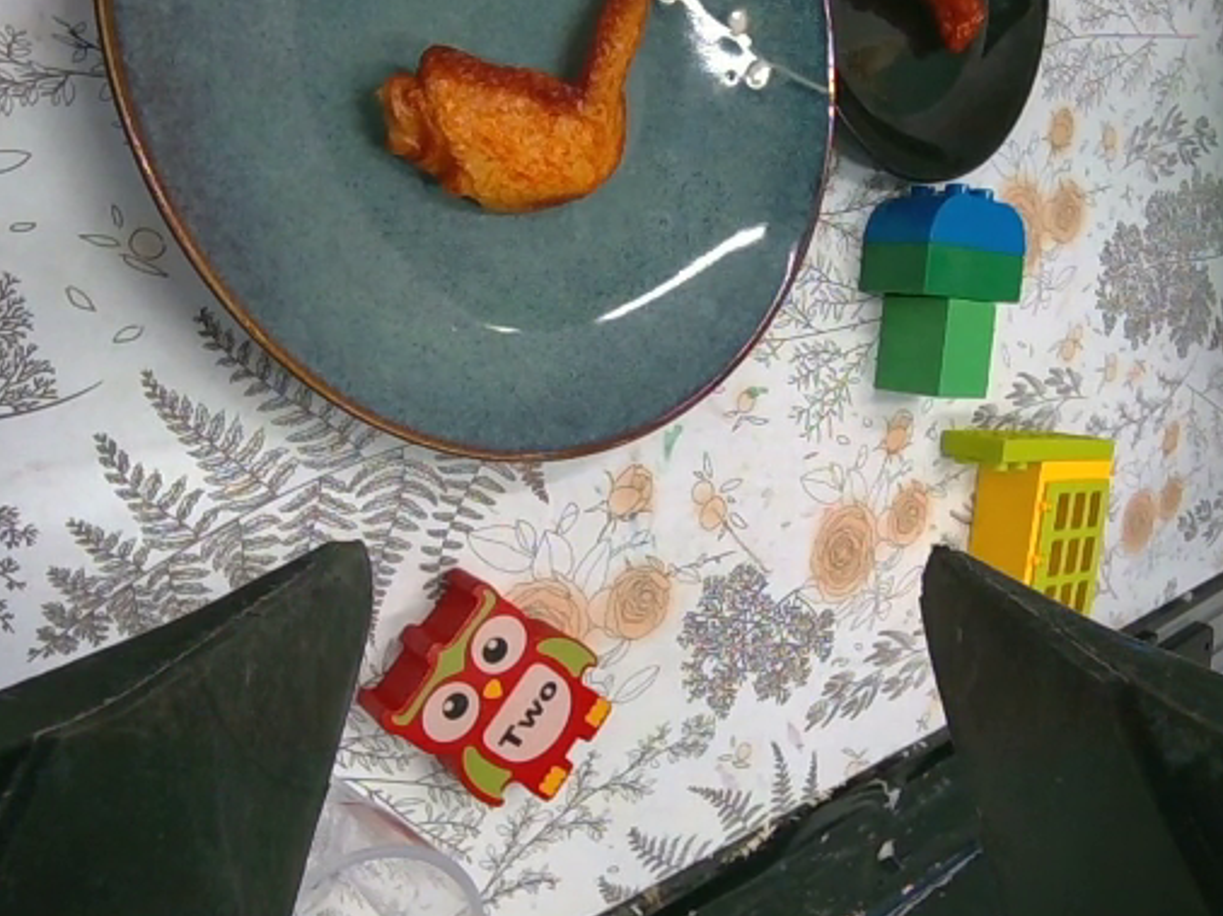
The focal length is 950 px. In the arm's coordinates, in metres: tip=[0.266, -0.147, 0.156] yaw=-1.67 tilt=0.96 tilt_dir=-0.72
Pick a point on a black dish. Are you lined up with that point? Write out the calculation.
Black dish: pixel (929, 112)
Where the gripper would land if it went straight down: (327, 462)
Gap right in the image ≈ 0.233 m
Gap up in the image ≈ 0.118 m
Image right, in the arm's axes = (cos(yaw), sin(yaw)) = (cos(-1.67), sin(-1.67)) = (-0.099, -0.995)
Image up, in the arm's axes = (-sin(yaw), cos(yaw)) = (0.995, -0.099)
Move = gap right × image right + gap up × image up = 0.233 × (-0.099, -0.995) + 0.118 × (0.995, -0.099) = (0.094, -0.244) m
Target = tip + move = (0.266, -0.147) + (0.094, -0.244) = (0.360, -0.391) m
Length of the move = √(0.094² + (-0.244)²) = 0.261 m
Lined up (within 0.02 m)? 0.261 ≥ 0.02, so no
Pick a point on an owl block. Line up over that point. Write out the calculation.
Owl block: pixel (484, 687)
Where the gripper would land if it went straight down: (327, 462)
Gap right in the image ≈ 0.036 m
Gap up in the image ≈ -0.068 m
Image right, in the arm's axes = (cos(yaw), sin(yaw)) = (cos(-1.67), sin(-1.67)) = (-0.099, -0.995)
Image up, in the arm's axes = (-sin(yaw), cos(yaw)) = (0.995, -0.099)
Move = gap right × image right + gap up × image up = 0.036 × (-0.099, -0.995) + (-0.068) × (0.995, -0.099) = (-0.071, -0.029) m
Target = tip + move = (0.266, -0.147) + (-0.071, -0.029) = (0.195, -0.176) m
Length of the move = √((-0.071)² + (-0.029)²) = 0.077 m
Lined up to begin with (within 0.02 m)? 0.077 ≥ 0.02, so no
